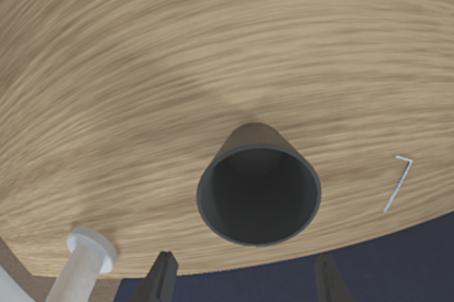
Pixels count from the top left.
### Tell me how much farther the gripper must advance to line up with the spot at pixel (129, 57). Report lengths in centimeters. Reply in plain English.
The gripper's remaining advance to be level with the spot at pixel (129, 57) is 14.2cm.

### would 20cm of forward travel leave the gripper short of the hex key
nope

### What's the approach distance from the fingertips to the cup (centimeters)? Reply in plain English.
The forward offset of the cup from the gripper's fingertips along the tool axis is 10.3cm.

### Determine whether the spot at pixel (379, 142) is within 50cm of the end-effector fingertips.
yep

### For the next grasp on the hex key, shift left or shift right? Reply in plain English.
The hex key lies to the gripper's right.

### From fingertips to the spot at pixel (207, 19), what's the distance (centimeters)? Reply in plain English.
Distance from the fingertips to the spot at pixel (207, 19): 19.4cm.

